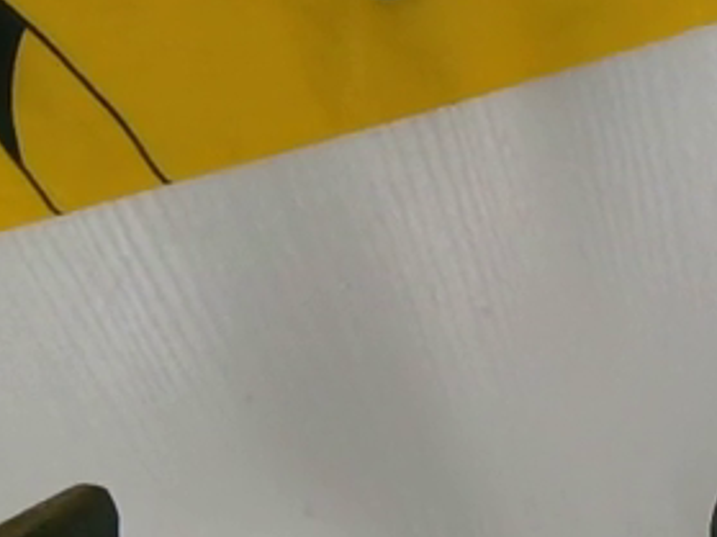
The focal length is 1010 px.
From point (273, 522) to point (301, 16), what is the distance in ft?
0.520

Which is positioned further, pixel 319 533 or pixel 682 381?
pixel 319 533

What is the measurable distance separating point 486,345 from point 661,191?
0.064m

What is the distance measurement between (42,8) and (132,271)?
0.236ft

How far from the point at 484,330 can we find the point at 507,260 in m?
0.022

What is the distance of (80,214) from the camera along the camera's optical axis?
28.3cm

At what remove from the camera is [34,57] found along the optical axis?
10.39 inches

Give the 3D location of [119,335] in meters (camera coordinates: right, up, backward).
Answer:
(-0.069, -0.020, -0.298)

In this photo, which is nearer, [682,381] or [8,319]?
[682,381]

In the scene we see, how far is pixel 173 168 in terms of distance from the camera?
0.889 feet

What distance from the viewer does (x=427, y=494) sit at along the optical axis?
0.304m

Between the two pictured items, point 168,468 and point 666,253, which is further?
point 168,468

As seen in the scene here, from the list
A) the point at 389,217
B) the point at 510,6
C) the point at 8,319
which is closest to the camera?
the point at 510,6

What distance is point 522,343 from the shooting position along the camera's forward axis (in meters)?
0.276

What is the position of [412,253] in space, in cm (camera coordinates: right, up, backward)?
(1.5, 0.4, -27.0)

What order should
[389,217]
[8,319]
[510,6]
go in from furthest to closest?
[8,319] → [389,217] → [510,6]

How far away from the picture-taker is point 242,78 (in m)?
0.257

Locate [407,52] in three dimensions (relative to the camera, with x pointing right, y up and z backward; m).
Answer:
(0.012, 0.051, -0.247)

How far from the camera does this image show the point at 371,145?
25.9 centimetres

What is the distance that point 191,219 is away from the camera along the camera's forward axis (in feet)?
0.911

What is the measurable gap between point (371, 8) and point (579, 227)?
7.5 cm

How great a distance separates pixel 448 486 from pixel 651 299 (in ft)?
0.282

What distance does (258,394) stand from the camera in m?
0.299
